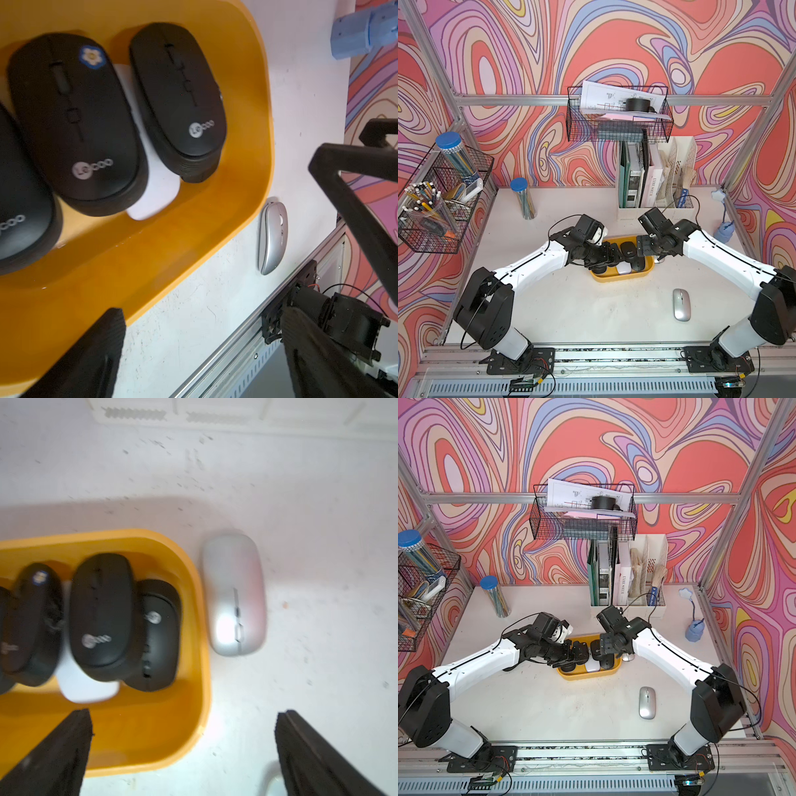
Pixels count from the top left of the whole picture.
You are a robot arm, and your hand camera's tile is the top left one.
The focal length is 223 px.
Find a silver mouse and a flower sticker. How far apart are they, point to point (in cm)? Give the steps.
Silver mouse: pixel (272, 234), depth ≈ 32.2 cm
Flower sticker: pixel (92, 56), depth ≈ 12.3 cm
Gap in the image plane ≈ 20.4 cm
Depth gap = 32.2 - 12.3 = 19.9 cm
Distance = √(gap in the image plane² + depth gap²) = √(20.4² + 19.9²) = 28.5 cm
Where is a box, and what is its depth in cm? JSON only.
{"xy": [96, 275], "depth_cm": 16.9}
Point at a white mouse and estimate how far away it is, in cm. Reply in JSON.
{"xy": [157, 193], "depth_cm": 18.4}
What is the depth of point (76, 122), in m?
0.121
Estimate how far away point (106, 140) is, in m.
0.127
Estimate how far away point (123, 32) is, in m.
0.137
